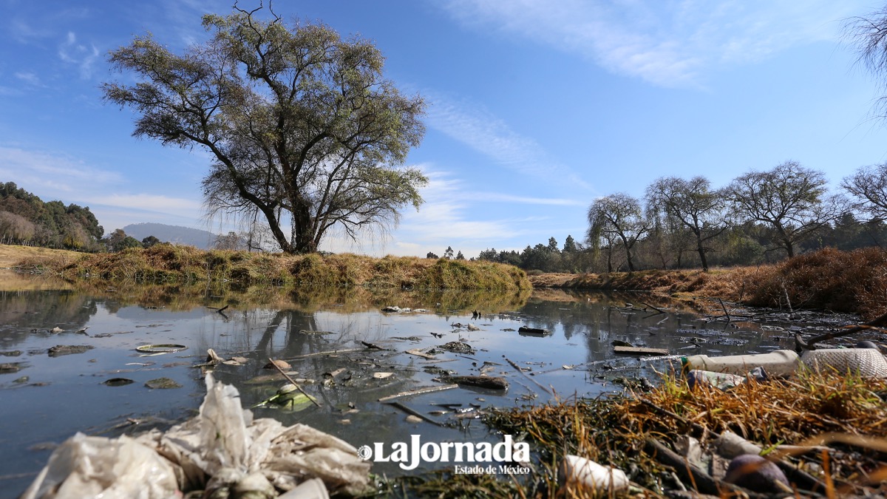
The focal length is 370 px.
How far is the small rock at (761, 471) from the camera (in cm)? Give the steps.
Edge pixels: (727, 468), (790, 490)
True size ≈ 20.2 cm
Apparent size = √((790 − 727)² + (490 − 468)²) = 67 px
Depth = focal length × true size ÷ apparent size = 370 × 20.2 ÷ 67 = 111.6 cm
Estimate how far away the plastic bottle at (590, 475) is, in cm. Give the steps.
Edge pixels: (560, 468), (629, 481)
True size ≈ 23.0 cm
Apparent size = √((629 − 560)² + (481 − 468)²) = 70 px
Depth = focal length × true size ÷ apparent size = 370 × 23.0 ÷ 70 = 121.6 cm
